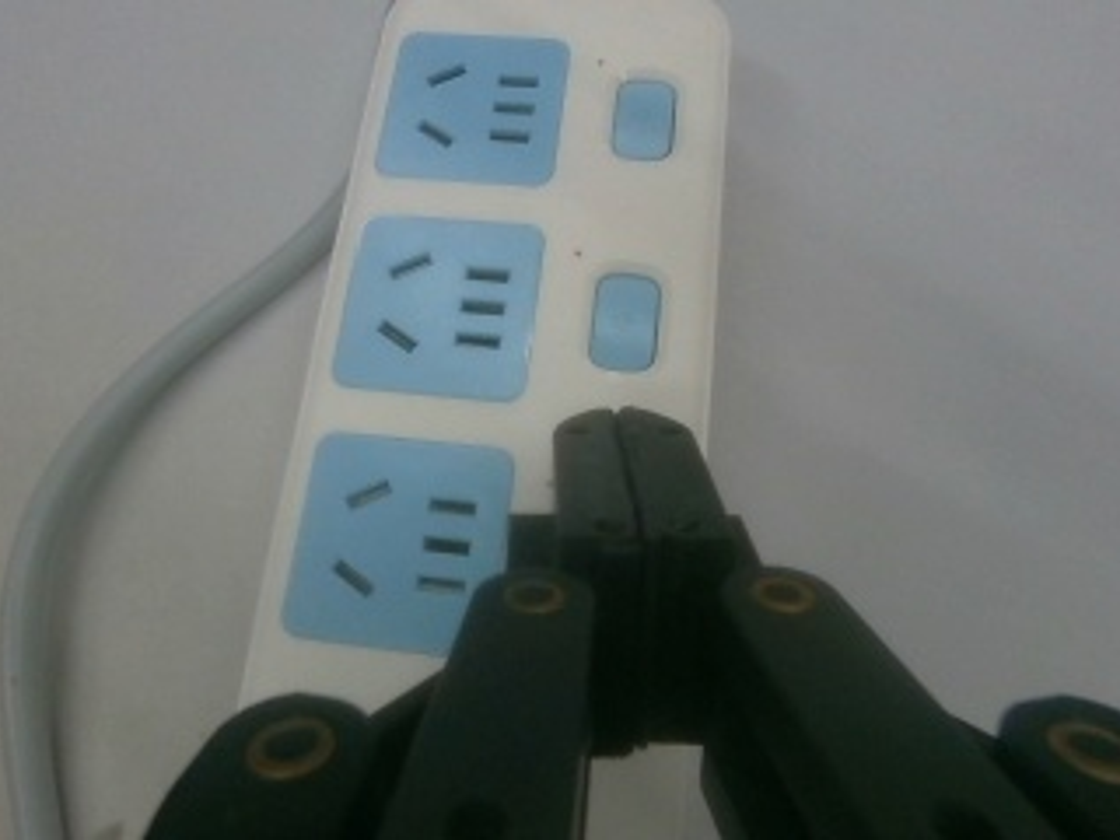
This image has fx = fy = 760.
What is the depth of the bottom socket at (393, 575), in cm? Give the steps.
Physical size ≈ 3.4 cm
Edge pixels: (384, 650), (412, 438)
Size in the image = √((412 - 384)² + (650 - 438)²) = 214 px
Depth = focal length · physical size / size in the image = 760 · 3.4 / 214 = 12.1 cm
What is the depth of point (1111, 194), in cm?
16.6
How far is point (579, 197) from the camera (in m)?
0.139
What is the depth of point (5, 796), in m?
0.142
